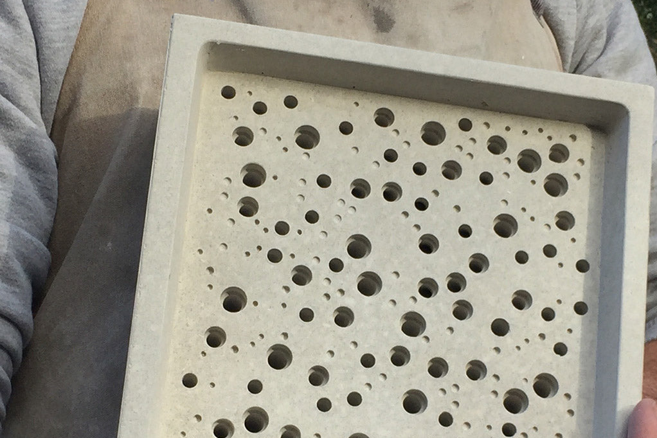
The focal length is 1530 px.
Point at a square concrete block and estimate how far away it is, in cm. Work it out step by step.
Pixel: (378, 287)
Edges: (120, 426), (648, 144)
Size in pixels = sqrt((648 - 120)^2 + (426 - 144)^2) = 599 px
True size ≈ 24.6 cm
Depth = focal length * true size / size in pixels = 1530 * 24.6 / 599 = 62.8 cm
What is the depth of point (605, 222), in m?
0.654
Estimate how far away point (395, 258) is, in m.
0.630
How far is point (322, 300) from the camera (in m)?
0.622
